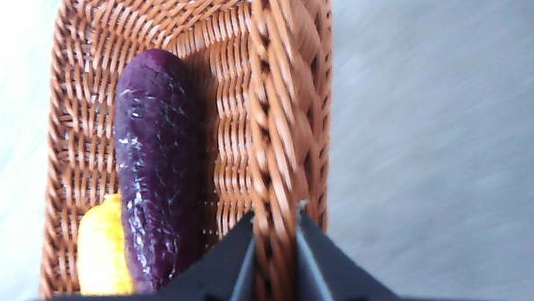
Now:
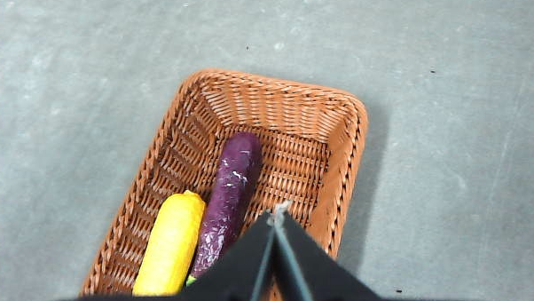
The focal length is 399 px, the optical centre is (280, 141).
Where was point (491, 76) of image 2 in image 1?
out of view
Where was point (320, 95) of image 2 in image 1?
out of view
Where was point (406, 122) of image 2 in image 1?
out of view
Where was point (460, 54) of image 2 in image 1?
out of view
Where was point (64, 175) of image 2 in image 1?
hidden
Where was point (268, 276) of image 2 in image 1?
on the gripper
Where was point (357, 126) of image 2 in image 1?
out of view
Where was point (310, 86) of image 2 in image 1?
out of view
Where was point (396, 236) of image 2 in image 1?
out of view
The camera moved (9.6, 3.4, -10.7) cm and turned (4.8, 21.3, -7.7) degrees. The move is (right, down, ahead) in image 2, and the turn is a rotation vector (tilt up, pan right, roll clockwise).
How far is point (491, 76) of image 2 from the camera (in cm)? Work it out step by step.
In image 1: out of view, so can't triangulate
Estimated depth: about 44.3 cm
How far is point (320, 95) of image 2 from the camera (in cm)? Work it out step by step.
In image 1: out of view, so can't triangulate
Estimated depth: about 38.3 cm
